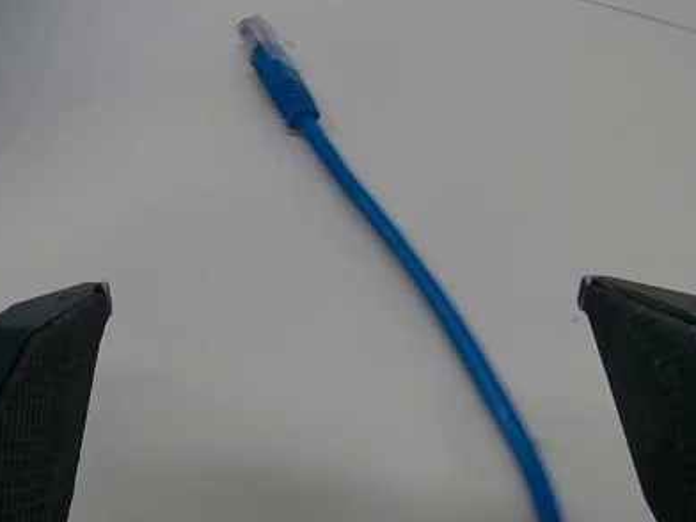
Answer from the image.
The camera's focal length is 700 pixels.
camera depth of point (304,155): 17.3 centimeters
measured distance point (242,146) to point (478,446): 8.8 centimeters
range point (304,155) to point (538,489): 9.1 centimeters
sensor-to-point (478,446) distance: 13.8 centimeters
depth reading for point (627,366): 9.4 centimeters
